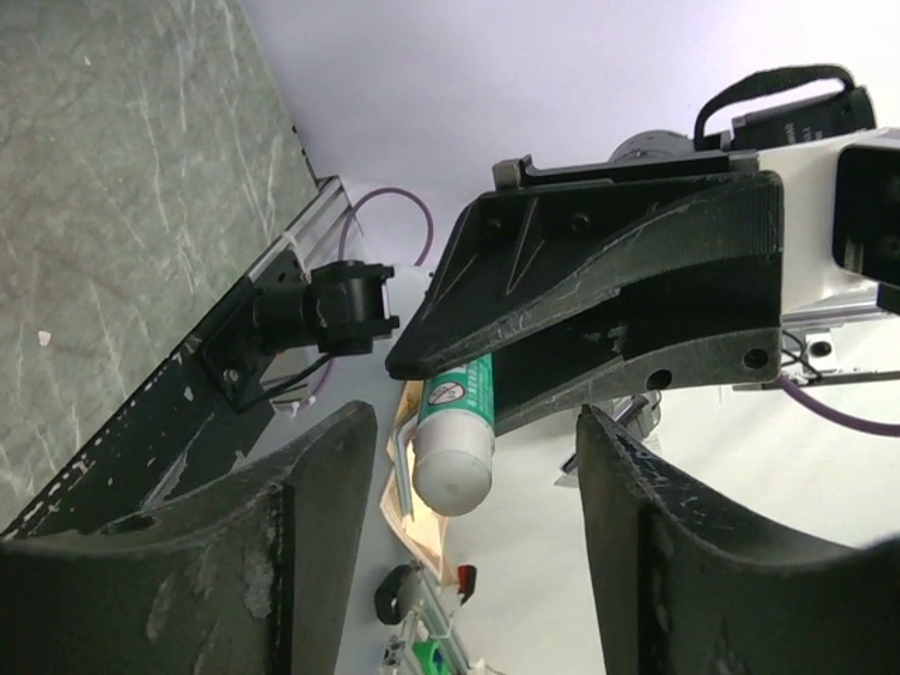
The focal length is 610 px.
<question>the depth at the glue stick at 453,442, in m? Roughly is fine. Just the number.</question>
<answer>0.13</answer>
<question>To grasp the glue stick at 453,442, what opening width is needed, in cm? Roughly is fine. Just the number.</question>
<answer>2</answer>
